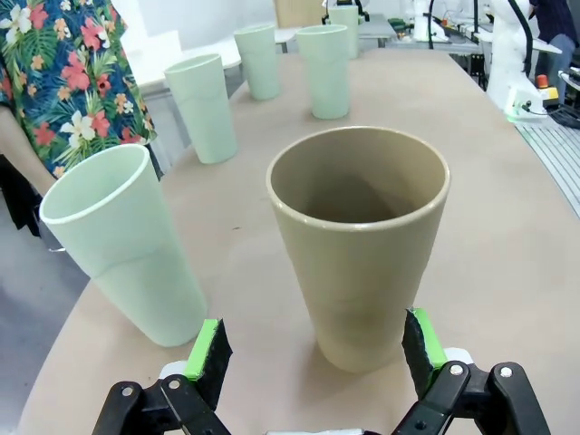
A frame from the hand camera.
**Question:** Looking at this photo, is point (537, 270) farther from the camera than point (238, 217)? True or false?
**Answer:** false

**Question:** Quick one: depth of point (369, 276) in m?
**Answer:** Estimated at 0.141 m.

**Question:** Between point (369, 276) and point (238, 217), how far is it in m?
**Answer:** Just about 0.275 m.

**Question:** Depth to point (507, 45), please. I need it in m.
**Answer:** Close to 0.682 m.

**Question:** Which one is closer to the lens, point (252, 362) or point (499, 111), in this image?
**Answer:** Point (252, 362), by the look of it.

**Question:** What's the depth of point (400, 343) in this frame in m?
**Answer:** The depth is 0.226 m.

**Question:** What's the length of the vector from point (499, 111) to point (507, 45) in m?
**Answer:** Roughly 0.370 m.

